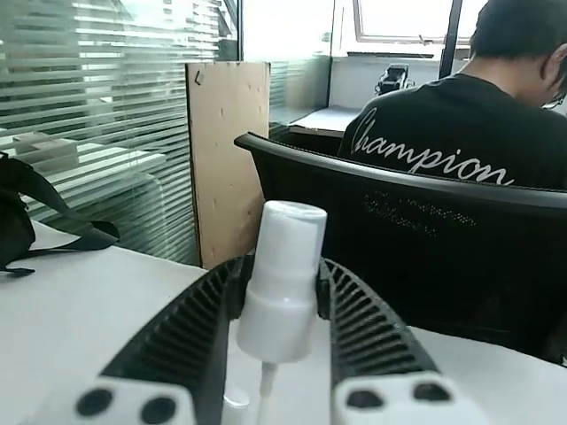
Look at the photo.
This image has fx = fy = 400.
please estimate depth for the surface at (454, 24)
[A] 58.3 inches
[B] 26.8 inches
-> A
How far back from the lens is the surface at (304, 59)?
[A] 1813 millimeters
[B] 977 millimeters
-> A
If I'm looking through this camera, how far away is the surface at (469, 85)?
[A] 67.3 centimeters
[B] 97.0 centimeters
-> A
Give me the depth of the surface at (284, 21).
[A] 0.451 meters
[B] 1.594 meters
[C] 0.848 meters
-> B
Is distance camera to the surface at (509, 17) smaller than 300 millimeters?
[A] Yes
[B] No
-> B
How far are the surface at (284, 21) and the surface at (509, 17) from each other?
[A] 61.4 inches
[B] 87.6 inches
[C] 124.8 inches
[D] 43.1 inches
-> D
